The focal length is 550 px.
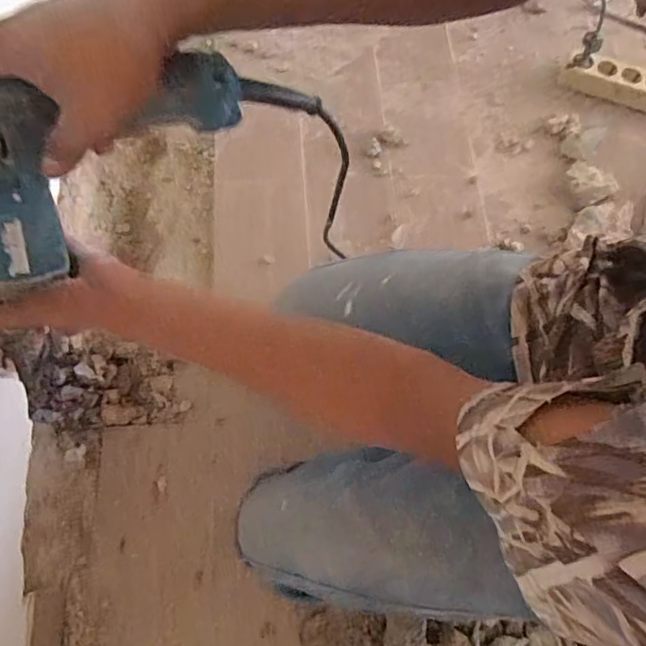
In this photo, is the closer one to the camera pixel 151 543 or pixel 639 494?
pixel 639 494

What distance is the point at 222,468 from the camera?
0.730 meters

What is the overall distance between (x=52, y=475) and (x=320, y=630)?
0.390 meters

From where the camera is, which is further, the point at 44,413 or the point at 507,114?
the point at 507,114

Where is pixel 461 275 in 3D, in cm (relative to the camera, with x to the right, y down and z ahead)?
(15.2, -5.2, 60.6)

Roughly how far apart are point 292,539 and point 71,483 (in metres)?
0.332

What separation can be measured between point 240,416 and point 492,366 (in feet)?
1.182

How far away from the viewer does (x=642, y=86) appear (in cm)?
99.9

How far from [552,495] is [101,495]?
624 mm

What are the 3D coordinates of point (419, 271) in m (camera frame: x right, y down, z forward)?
(0.110, -0.058, 0.633)

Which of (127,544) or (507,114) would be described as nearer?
(127,544)

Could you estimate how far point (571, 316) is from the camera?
0.526m

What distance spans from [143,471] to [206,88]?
1.736 feet

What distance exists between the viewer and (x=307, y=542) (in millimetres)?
543

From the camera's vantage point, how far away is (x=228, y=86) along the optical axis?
0.361 m

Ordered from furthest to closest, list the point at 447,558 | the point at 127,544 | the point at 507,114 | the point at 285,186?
the point at 507,114 > the point at 285,186 > the point at 127,544 > the point at 447,558

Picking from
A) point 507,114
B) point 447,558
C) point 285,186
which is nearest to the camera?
point 447,558

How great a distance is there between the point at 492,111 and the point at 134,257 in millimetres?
682

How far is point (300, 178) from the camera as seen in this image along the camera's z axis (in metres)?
0.911

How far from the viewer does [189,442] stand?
74.1 centimetres

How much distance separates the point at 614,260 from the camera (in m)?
0.520

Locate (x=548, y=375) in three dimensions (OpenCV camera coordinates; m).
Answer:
(0.211, 0.049, 0.514)

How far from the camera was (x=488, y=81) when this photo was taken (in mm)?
1031
